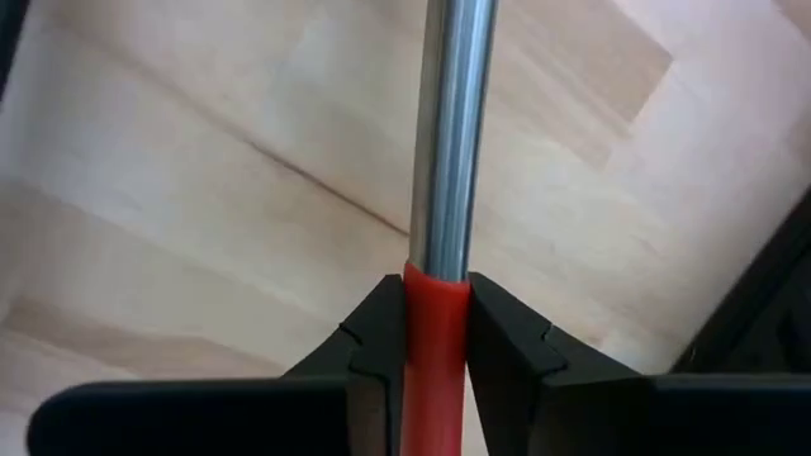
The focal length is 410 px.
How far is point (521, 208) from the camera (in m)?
0.137
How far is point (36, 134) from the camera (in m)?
0.107
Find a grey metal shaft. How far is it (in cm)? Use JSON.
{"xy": [460, 20], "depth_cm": 8.0}
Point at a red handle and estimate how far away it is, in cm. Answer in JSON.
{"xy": [437, 298], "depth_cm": 9.0}
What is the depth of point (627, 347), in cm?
16.1
